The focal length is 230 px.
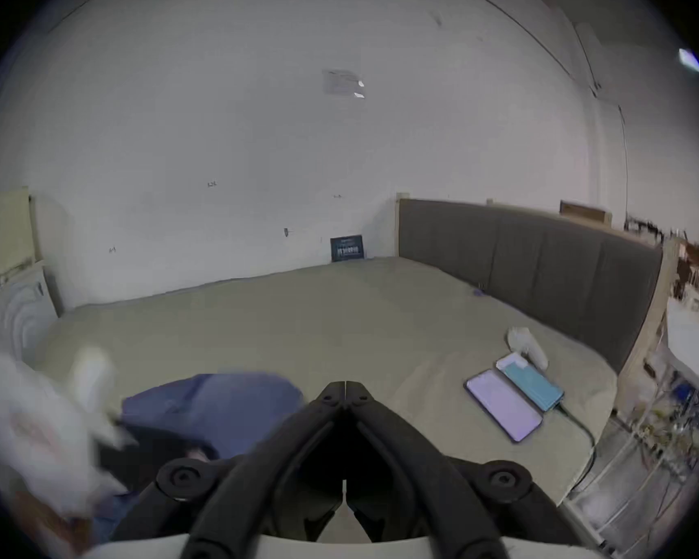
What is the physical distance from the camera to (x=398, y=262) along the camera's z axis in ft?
3.379

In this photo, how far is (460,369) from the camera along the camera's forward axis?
1.344 ft

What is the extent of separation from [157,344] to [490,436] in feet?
2.656

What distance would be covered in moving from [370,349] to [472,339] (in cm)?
24.4

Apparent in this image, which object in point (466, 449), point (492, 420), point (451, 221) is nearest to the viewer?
point (466, 449)

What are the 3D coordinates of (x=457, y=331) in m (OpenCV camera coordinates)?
(0.265, 0.127, 0.519)

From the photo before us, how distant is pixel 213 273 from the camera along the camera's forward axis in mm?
1008

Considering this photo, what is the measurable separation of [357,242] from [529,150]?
1.833 meters

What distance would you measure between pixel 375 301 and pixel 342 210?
0.612 metres

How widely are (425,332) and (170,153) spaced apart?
127.4cm

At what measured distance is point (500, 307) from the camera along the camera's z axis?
0.564 meters

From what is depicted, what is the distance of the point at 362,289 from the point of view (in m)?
0.803

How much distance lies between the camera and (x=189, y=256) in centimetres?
94.3

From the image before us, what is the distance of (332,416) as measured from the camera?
0.077 metres

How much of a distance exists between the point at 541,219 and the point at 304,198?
96.6 centimetres

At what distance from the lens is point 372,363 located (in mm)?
452

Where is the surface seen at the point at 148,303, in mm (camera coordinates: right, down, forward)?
(-900, 102, 779)

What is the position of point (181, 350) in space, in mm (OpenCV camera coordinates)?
(-440, 185, 482)

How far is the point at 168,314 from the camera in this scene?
26.61 inches

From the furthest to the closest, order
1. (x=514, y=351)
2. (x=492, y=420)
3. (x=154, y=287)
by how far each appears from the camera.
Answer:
(x=154, y=287) → (x=514, y=351) → (x=492, y=420)

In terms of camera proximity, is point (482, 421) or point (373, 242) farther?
point (373, 242)

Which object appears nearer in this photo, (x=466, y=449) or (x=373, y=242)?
(x=466, y=449)

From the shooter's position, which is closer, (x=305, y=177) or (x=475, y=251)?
(x=475, y=251)
